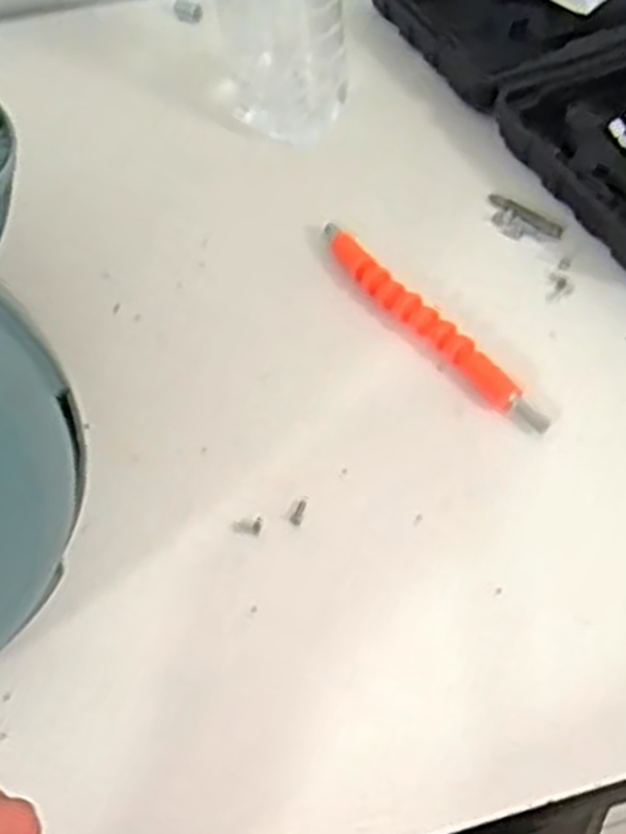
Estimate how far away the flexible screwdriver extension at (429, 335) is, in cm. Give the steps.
Endpoints: (324, 234), (547, 430)
Physical span ≈ 14.9 cm
Span in the image = √((547 - 324)² + (430 - 234)²) = 297 px
Focal length ≈ 1010 px
Depth = focal length × physical span / span in the image = 1010 × 14.9 / 297 = 50.7 cm
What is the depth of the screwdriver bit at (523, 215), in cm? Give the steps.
Endpoints: (488, 195), (562, 236)
Physical span ≈ 4.7 cm
Span in the image = √((562 - 488)² + (236 - 195)²) = 85 px
Depth = focal length × physical span / span in the image = 1010 × 4.7 / 85 = 55.8 cm
